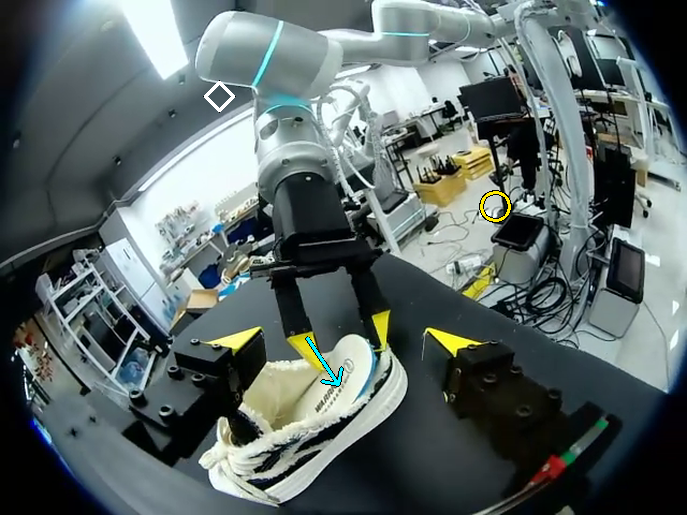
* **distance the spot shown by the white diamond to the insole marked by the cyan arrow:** 4.83 metres
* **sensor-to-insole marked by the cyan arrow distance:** 0.17 metres
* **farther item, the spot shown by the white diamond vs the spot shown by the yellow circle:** The spot shown by the white diamond
